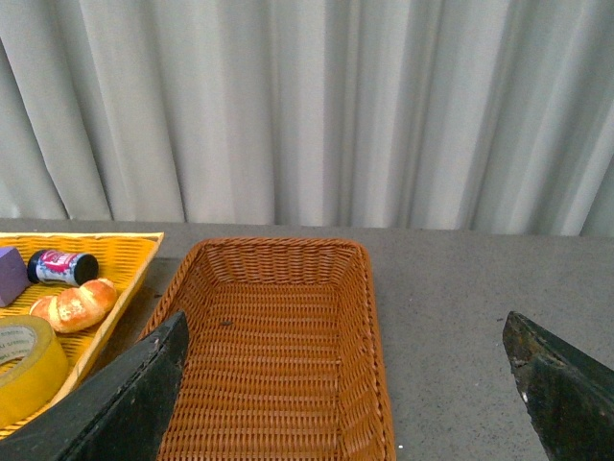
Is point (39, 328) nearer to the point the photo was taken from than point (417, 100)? Yes.
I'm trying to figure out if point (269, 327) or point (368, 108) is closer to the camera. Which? Point (269, 327).
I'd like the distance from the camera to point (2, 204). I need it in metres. About 0.730 m.
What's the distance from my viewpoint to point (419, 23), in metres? About 0.561 m.
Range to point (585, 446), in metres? About 0.074 m.
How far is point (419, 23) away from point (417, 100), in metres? About 0.115 m.
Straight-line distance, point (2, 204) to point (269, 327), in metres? About 0.626 m.
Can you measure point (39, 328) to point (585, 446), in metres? About 0.478 m.
